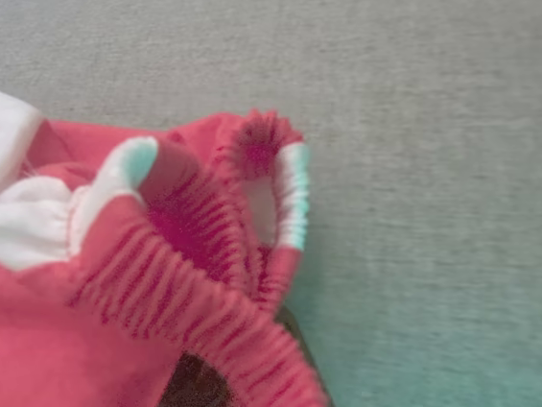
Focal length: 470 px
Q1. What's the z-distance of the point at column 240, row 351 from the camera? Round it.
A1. about 3 in

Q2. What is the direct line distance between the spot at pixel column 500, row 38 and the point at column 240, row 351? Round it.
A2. about 5 in

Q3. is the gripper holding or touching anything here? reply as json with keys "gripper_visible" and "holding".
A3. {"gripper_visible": false, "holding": null}

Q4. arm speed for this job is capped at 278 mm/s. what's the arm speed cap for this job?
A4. 278 mm/s

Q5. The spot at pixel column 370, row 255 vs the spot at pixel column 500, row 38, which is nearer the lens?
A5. the spot at pixel column 370, row 255

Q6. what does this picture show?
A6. a blurry close-up of bunched-up pinkish-red fabric with gathered elastic edges and some white parts, against a plain grey surface.

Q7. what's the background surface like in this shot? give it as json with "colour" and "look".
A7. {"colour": "grey, with a teal tint toward the bottom right", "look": "plain, with a fine woven-looking texture"}

